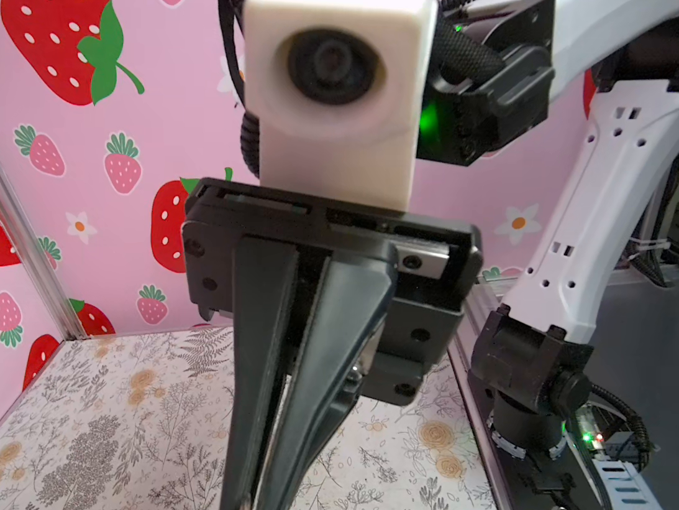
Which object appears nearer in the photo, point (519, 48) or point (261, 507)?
point (261, 507)

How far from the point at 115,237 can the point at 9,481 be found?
0.41 metres

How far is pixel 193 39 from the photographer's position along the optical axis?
23.14 inches

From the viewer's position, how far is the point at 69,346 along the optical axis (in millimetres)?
734

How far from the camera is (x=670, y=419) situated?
51.5 centimetres

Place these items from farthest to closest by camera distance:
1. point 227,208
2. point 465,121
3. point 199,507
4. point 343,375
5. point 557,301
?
point 199,507 → point 557,301 → point 465,121 → point 227,208 → point 343,375

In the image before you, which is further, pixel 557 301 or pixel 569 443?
pixel 569 443

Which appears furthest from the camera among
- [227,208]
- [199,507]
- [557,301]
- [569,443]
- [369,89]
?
[569,443]

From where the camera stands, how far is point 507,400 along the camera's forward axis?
0.46 metres

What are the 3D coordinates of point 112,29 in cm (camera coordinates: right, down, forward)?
(-32.9, -30.3, 57.5)

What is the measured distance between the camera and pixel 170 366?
655mm

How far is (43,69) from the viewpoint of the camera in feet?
1.94

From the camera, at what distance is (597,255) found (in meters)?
0.41

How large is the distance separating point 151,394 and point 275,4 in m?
0.65

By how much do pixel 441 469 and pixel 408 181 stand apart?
0.42 m

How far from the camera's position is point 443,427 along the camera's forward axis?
52.0 centimetres

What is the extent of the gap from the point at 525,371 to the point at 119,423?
0.53m

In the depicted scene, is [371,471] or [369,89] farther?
[371,471]

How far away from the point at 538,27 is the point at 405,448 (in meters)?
0.40

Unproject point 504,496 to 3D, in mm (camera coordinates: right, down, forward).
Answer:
(161, 230, 447)

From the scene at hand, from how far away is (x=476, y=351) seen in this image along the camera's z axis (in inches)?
17.52

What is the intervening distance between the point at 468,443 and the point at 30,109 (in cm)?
78.5

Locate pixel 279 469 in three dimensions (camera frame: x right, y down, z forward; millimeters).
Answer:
(-15, 51, 101)
